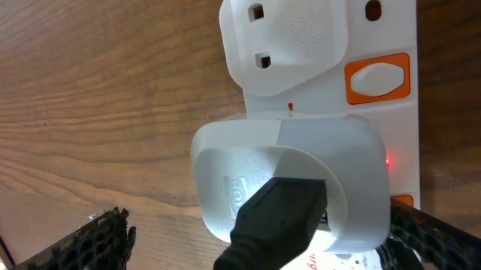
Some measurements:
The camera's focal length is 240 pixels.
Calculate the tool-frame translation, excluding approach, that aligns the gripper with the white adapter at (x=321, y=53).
Right by 3.1 cm, up by 6.1 cm
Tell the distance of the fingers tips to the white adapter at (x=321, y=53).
Roughly 7.2 cm
